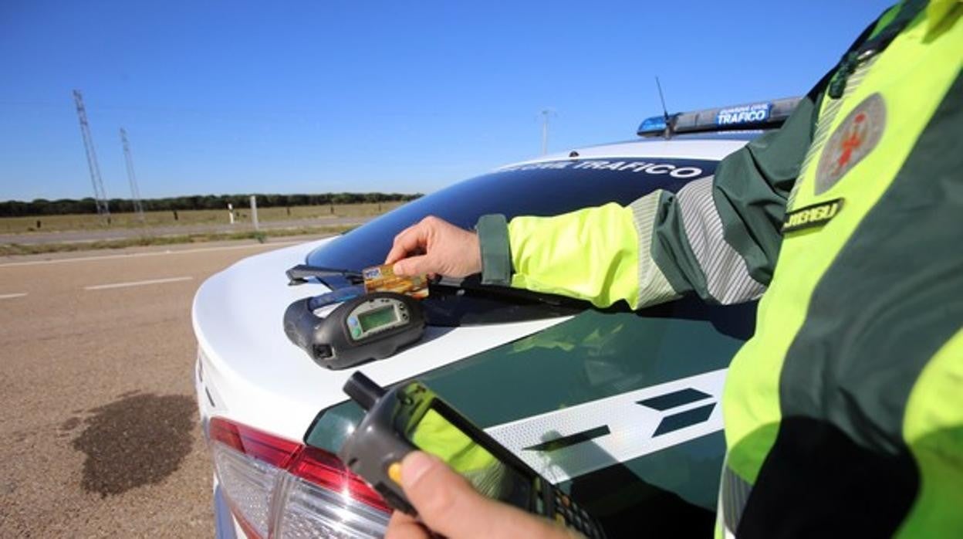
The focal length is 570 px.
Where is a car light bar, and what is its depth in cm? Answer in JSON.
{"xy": [721, 119], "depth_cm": 214.5}
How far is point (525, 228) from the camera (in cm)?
118.1
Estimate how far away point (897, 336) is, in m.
0.567
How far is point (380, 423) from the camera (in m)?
0.596
